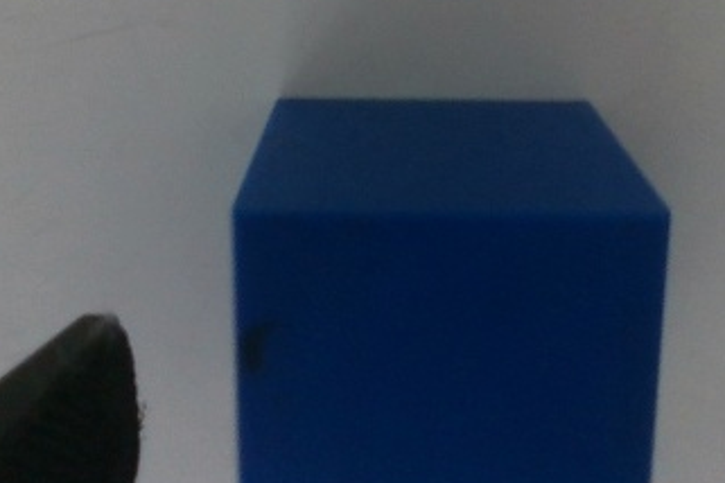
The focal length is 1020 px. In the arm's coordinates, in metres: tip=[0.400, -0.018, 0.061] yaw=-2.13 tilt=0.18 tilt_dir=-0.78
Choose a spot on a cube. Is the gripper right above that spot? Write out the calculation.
Cube: at (446, 305)
Going straight down, the gripper lands at: (438, 398)
Offset right in the picture: about 0.001 m
Offset up in the picture: about 0.011 m
Picture right, in the arm's axes = (cos(yaw), sin(yaw)) = (cos(-2.13), sin(-2.13)) = (-0.531, -0.848)
Picture up, in the arm's axes = (-sin(yaw), cos(yaw)) = (0.848, -0.531)
Move = offset right * picture right + offset up * picture up = 0.001 * (-0.531, -0.848) + 0.011 * (0.848, -0.531) = (0.009, -0.007) m
New position = tip + move = (0.400, -0.018) + (0.009, -0.007) = (0.409, -0.025) m
Length of the move = sqrt(0.009^2 + (-0.007)^2) = 0.011 m
Lined up (within 0.02 m)? 0.011 < 0.02, so yes
